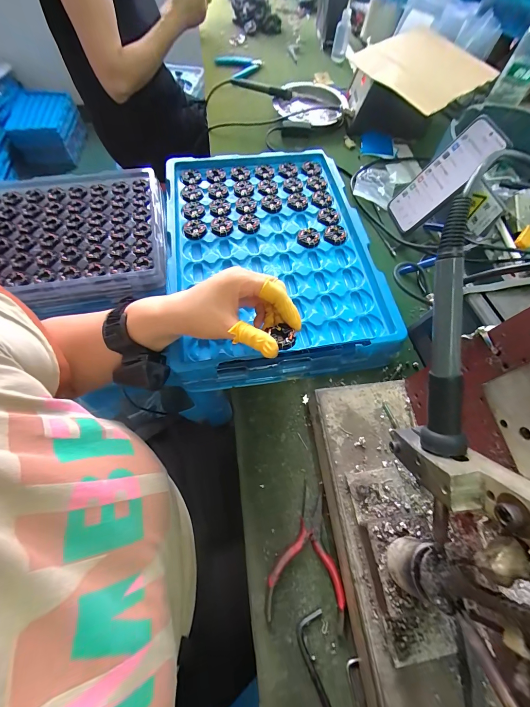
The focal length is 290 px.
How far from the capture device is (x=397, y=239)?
1.568 feet

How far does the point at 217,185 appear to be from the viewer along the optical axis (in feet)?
1.510

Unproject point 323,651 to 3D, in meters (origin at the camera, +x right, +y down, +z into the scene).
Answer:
(0.052, 0.263, 0.253)

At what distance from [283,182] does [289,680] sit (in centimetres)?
59.7

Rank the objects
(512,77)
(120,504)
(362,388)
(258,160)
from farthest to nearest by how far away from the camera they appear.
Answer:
(512,77)
(258,160)
(362,388)
(120,504)

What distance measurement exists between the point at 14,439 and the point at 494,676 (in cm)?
30.1

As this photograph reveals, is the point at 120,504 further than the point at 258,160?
No

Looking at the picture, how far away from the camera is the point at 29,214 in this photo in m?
0.527

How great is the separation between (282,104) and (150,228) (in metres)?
0.430

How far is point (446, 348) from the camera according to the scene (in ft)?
0.520

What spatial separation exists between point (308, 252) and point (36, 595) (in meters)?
0.417

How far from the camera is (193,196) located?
1.460ft

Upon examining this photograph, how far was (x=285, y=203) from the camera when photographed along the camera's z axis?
44.6 centimetres

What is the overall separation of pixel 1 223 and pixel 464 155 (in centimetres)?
77.1

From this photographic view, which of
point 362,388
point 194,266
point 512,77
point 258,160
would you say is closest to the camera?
point 362,388

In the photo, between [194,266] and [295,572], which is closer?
[295,572]

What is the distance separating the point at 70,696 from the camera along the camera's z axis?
16.4 cm

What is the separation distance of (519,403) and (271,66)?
1011mm

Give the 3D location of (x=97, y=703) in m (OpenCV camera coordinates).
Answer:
(-0.100, 0.209, 0.172)

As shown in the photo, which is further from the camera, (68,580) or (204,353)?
(204,353)

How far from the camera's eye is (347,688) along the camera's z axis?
244 millimetres

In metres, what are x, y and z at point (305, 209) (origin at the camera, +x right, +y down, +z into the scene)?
(0.063, -0.222, 0.444)

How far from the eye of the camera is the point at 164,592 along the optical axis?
24.2cm
